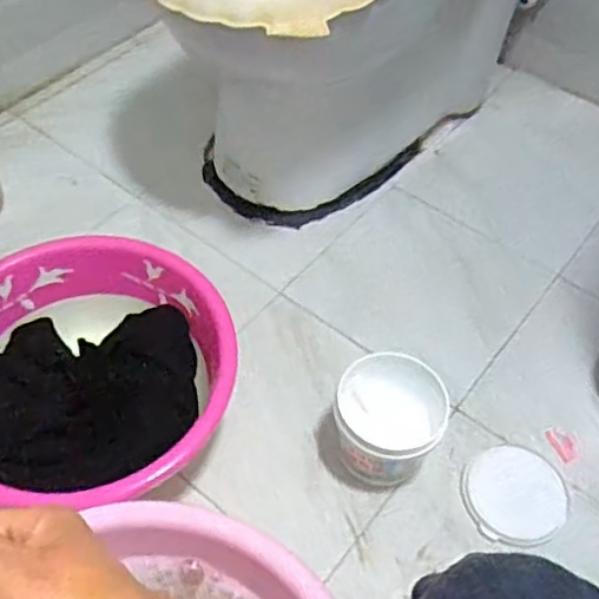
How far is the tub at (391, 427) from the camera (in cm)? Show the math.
Endpoints: (391, 352), (391, 487)
Physical span ≈ 16.2 cm
Span in the image = 487 - 352 = 135 px
Focal length ≈ 730 px
Depth = focal length * physical span / span in the image = 730 * 16.2 / 135 = 87.6 cm
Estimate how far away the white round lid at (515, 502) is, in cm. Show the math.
Endpoints: (461, 495), (568, 495)
Physical span ≈ 13.1 cm
Span in the image = 568 - 461 = 107 px
Depth = focal length * physical span / span in the image = 730 * 13.1 / 107 = 89.4 cm
